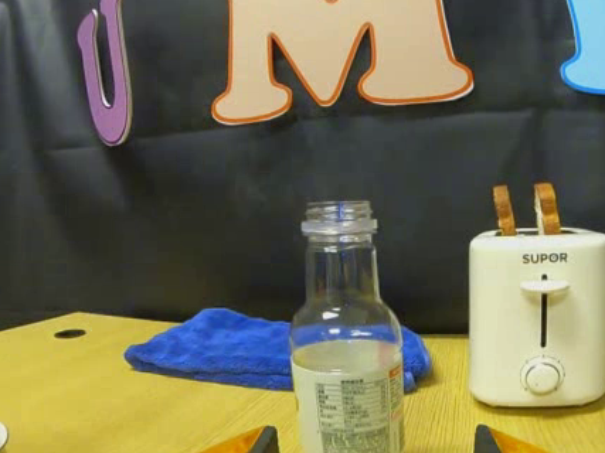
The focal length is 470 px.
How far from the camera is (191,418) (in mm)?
389

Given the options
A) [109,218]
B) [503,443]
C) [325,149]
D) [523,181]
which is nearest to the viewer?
[503,443]

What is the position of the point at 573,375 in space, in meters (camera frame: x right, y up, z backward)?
(0.219, -0.141, -0.308)

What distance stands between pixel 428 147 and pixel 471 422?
39.6 centimetres

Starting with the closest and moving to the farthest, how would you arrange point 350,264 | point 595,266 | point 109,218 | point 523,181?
point 350,264, point 595,266, point 523,181, point 109,218

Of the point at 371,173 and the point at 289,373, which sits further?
the point at 371,173

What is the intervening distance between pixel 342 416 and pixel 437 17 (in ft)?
1.886

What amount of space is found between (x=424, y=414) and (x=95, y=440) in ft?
0.986

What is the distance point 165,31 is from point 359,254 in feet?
2.274

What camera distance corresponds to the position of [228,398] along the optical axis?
439 mm

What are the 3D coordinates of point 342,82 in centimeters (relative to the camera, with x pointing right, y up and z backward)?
(5.0, 22.9, -61.0)

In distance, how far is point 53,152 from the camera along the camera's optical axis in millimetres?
844

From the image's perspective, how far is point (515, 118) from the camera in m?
0.531

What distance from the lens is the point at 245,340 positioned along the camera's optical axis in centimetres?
56.0

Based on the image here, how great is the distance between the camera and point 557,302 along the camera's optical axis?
1.026 ft

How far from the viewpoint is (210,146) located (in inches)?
27.59

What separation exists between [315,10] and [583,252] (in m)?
0.537

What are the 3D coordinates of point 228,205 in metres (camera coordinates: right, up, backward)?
(-0.115, 0.036, -0.701)

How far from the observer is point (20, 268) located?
35.57 inches

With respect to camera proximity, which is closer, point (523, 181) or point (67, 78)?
point (523, 181)

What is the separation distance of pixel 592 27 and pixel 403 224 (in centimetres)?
41.8

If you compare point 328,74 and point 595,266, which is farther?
point 328,74

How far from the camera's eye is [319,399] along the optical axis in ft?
0.726
